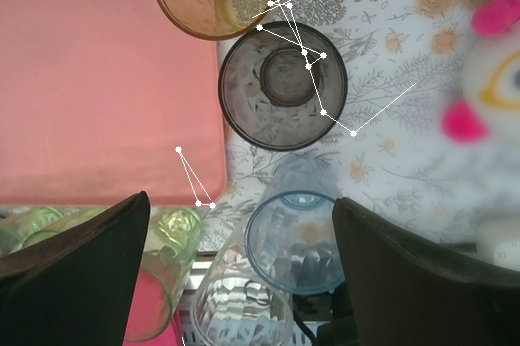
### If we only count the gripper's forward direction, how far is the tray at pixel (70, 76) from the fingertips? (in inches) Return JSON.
{"estimate_in": 9.5}

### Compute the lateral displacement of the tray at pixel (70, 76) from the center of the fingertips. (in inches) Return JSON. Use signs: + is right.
{"right_in": -7.6}

